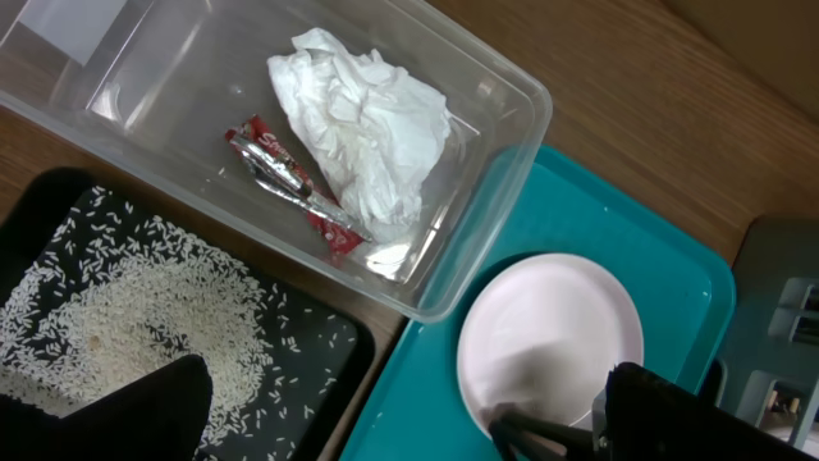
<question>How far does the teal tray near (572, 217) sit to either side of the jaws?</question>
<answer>Right 0.157 metres.</answer>
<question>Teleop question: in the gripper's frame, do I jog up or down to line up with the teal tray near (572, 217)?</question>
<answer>Down.</answer>
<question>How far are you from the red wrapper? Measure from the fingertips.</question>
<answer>Approx. 0.253 metres.</answer>
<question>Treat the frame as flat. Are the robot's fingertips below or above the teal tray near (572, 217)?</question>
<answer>Below.</answer>
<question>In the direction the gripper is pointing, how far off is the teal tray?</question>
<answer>Approx. 0.299 metres.</answer>
